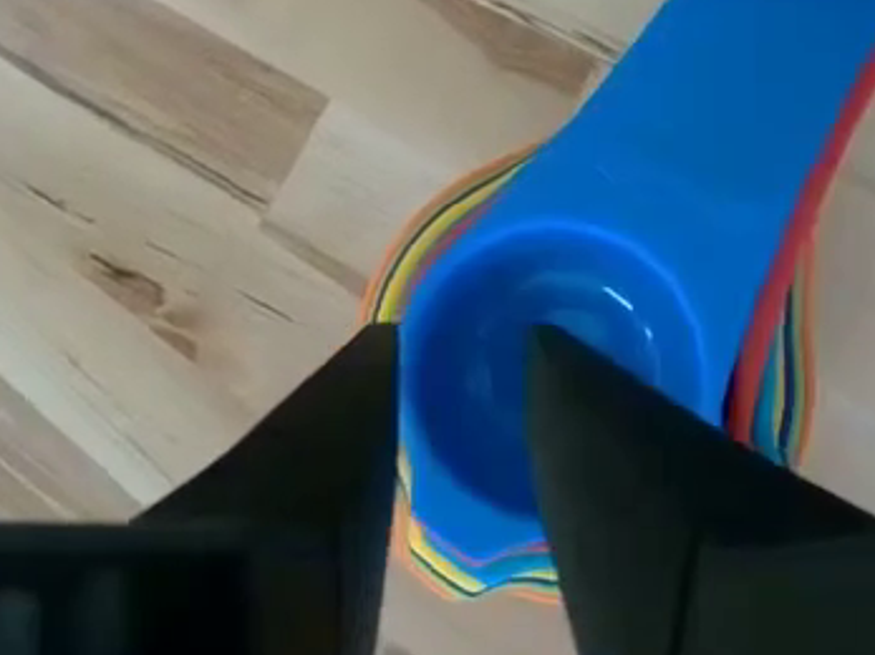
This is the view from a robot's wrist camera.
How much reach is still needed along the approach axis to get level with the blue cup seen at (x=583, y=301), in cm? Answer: About 3.6 cm.
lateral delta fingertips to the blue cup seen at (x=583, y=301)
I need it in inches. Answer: Right: 0.9 in.
